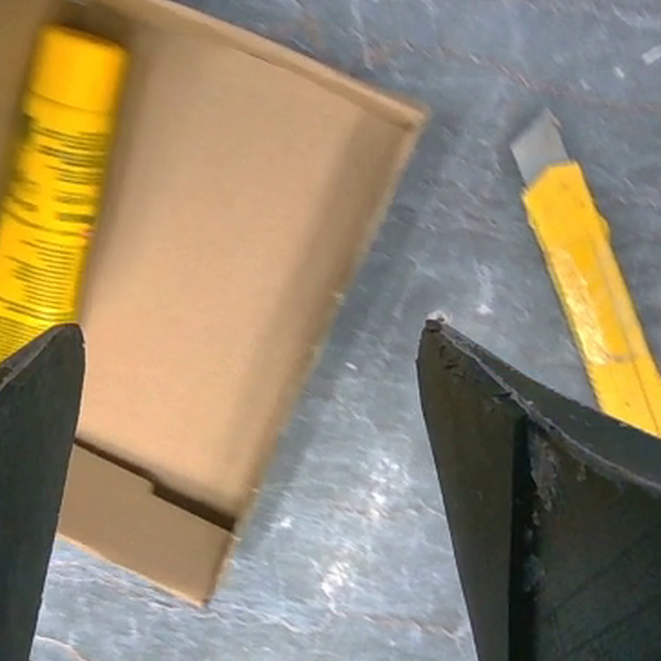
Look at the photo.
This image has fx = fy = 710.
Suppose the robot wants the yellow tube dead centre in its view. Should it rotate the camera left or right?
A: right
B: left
B
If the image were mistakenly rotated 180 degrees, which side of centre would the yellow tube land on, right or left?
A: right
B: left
A
